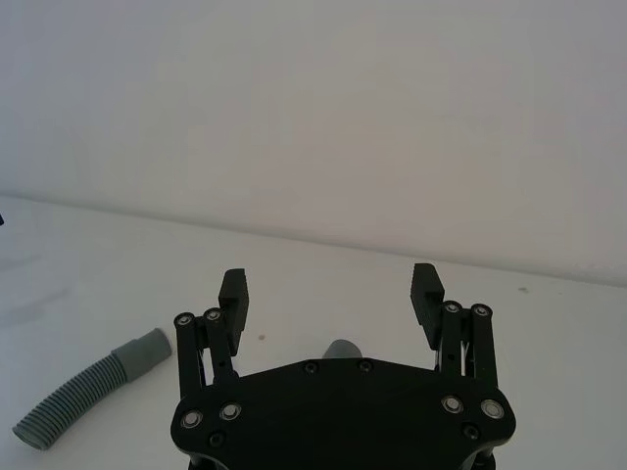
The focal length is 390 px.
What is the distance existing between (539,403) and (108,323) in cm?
36.7

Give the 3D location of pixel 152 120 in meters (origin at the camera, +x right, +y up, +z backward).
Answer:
(-0.195, 0.141, -0.474)

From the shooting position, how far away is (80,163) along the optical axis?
539 mm

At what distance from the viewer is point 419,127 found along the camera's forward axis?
1.278 ft

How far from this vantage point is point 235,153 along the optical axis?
470 mm

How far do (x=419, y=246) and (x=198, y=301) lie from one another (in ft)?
0.88

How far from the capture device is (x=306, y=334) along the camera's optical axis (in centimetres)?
34.5

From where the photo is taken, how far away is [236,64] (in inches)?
15.60

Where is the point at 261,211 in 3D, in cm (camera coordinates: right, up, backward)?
(-6.5, 3.2, -50.5)

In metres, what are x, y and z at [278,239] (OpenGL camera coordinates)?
(-0.040, -0.005, -0.481)

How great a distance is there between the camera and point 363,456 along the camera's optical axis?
93 millimetres

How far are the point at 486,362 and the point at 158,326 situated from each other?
29.3 centimetres

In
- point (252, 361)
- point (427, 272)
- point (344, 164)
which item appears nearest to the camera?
point (427, 272)

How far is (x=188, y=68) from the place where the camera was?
1.359ft

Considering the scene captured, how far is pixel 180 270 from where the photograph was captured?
0.41m

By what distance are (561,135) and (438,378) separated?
1.129 feet

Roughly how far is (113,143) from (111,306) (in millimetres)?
249

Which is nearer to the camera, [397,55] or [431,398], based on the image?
[431,398]

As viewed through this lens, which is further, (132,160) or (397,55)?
(132,160)

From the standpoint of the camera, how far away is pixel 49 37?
1.427 feet

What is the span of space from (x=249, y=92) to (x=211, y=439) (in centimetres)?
37.7

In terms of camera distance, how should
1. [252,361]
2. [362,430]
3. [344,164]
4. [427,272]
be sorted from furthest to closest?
1. [344,164]
2. [252,361]
3. [427,272]
4. [362,430]
